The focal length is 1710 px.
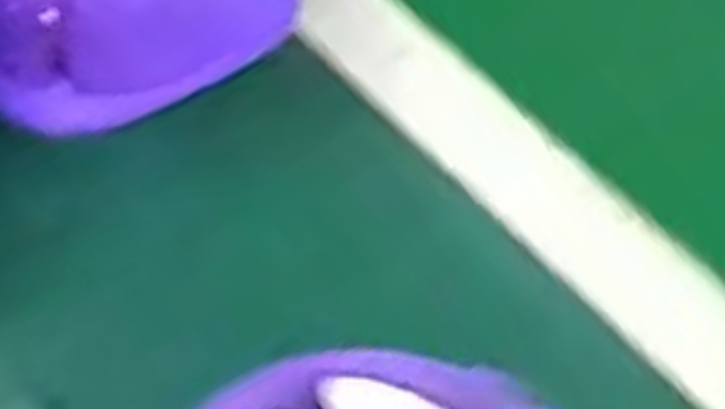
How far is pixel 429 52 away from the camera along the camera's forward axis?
687 millimetres

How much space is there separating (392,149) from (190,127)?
7.9 cm

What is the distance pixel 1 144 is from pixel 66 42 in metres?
0.051

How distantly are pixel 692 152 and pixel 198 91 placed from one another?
579 mm

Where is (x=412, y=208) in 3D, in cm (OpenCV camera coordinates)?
(1.8, 0.1, 64.5)

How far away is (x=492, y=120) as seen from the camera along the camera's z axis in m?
0.668

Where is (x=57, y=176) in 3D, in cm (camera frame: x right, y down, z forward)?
(-11.7, -1.0, 64.8)

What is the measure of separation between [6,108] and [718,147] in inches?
25.14

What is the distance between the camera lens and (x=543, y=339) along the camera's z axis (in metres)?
0.606

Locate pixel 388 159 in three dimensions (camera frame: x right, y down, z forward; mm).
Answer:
(10, -17, 655)

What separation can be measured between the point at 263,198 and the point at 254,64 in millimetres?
57

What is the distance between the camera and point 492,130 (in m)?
0.666

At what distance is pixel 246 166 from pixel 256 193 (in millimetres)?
12

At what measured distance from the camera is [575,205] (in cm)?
63.6

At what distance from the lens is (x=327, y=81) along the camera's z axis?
67.6cm

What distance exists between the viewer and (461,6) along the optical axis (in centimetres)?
121.8

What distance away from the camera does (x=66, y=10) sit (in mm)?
614

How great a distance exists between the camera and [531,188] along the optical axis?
2.120ft
